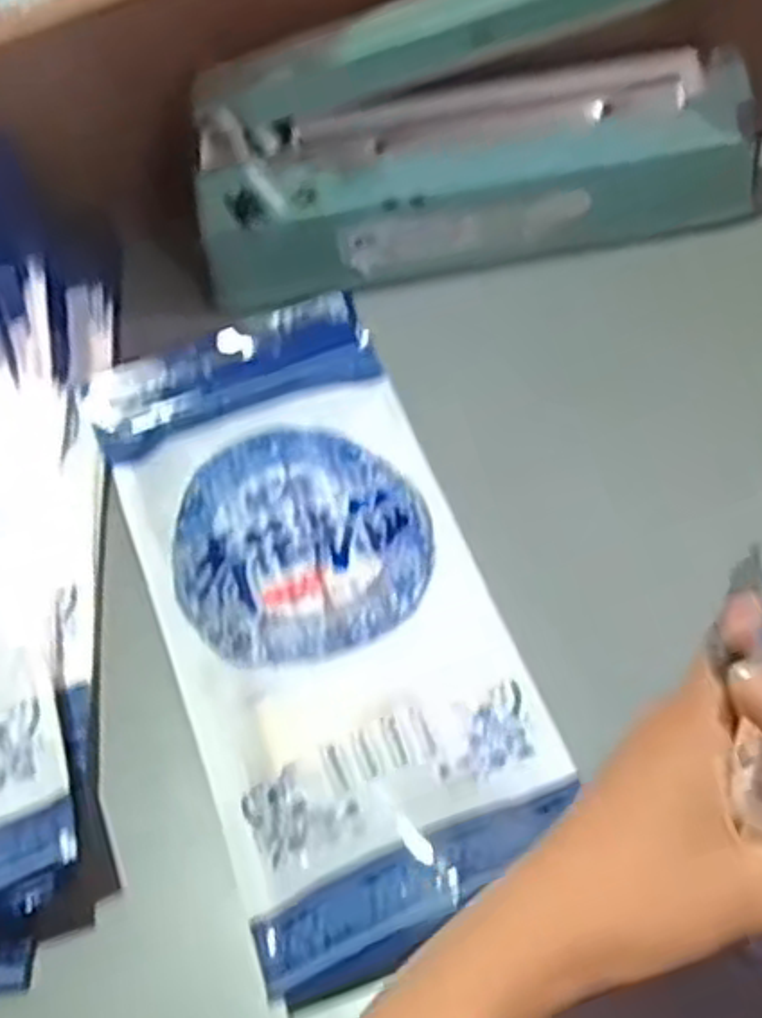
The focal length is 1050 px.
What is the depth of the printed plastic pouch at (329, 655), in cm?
47.4
